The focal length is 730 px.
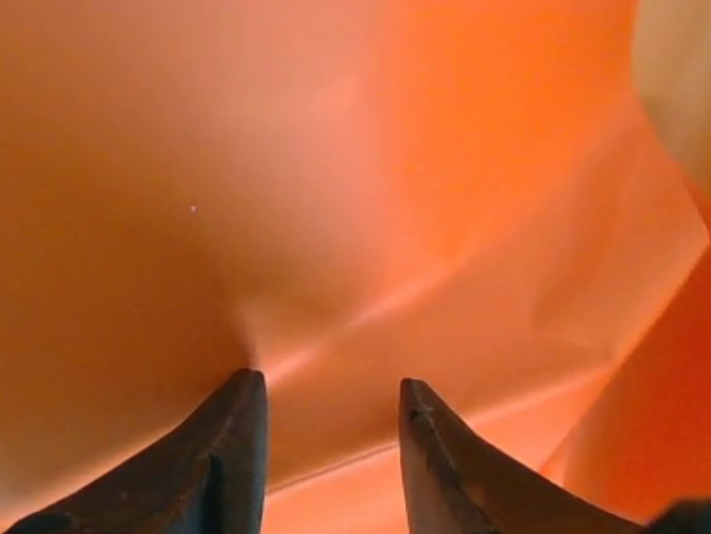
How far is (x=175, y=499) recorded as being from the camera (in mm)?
80

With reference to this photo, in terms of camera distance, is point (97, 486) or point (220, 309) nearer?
point (97, 486)

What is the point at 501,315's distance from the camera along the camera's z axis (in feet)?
0.576

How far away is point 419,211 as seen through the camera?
145mm

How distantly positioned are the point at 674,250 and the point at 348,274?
3.61 inches

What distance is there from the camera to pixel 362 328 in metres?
0.156

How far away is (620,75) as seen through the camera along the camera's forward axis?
0.151 m

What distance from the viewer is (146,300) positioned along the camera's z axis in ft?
0.416

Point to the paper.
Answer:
[201,90]

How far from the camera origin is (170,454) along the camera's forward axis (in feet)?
0.316

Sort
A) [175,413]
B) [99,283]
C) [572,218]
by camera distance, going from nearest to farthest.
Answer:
[99,283], [175,413], [572,218]

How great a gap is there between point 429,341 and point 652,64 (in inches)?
2.94

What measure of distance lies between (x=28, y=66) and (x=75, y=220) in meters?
0.025

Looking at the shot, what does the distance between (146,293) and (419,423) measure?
52 mm

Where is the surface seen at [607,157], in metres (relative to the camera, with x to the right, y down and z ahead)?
(0.055, -0.024, 0.162)

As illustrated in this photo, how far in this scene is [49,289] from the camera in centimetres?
11.7

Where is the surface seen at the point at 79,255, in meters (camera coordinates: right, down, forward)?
(-0.045, -0.002, 0.116)

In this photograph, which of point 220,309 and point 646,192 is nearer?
point 220,309
